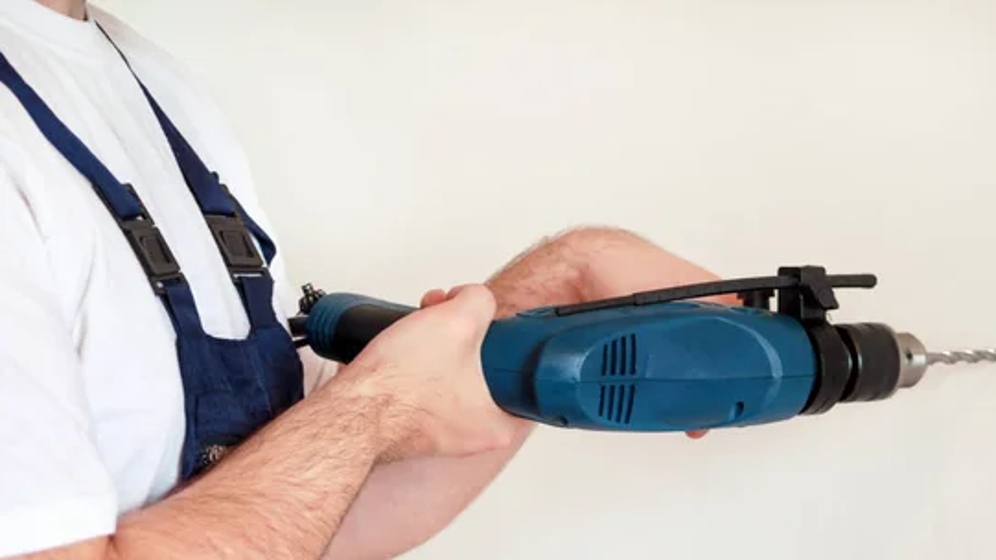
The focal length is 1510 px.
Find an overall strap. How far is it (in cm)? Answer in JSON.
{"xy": [223, 220], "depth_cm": 105.6}
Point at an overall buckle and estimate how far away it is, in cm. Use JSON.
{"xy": [236, 245], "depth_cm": 105.2}
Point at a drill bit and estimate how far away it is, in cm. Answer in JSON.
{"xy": [939, 356], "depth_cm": 108.2}
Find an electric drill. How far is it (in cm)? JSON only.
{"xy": [667, 354], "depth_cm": 96.2}
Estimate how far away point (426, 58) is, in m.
1.361
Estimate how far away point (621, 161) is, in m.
1.387
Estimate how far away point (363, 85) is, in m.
1.358
